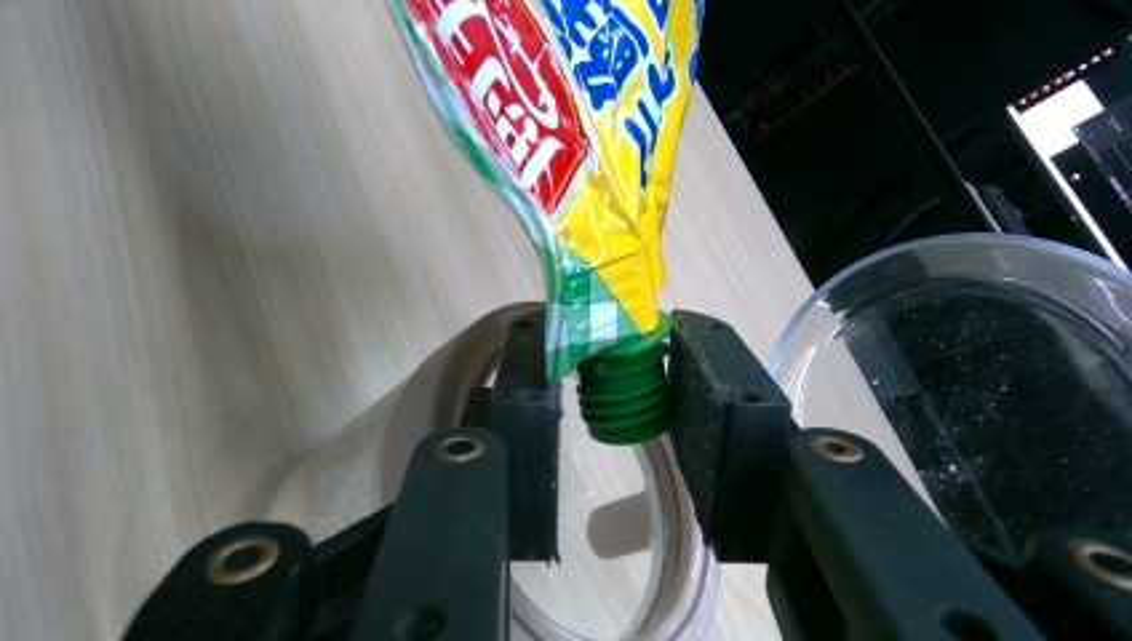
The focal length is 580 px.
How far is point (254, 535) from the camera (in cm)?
6.0
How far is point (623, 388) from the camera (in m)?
0.092
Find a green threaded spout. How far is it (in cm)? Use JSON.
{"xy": [628, 393], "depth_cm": 9.2}
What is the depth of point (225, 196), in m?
0.197
